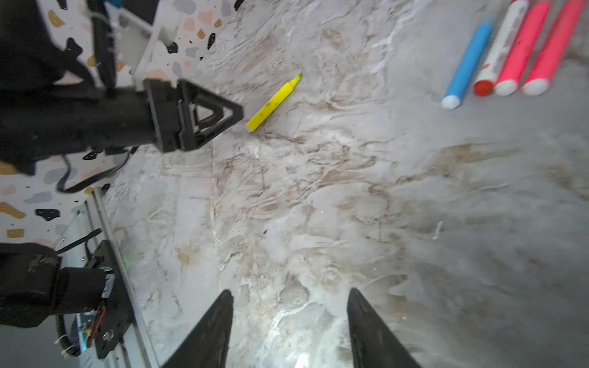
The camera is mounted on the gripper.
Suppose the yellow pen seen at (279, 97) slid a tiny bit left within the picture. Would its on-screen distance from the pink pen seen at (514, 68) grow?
yes
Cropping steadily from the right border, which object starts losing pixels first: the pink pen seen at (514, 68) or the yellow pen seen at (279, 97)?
the pink pen
